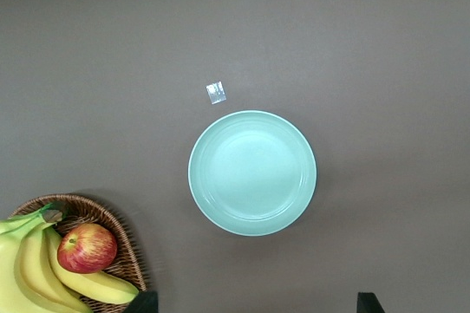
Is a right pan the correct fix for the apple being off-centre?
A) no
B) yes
A
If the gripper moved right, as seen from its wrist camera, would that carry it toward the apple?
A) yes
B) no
B
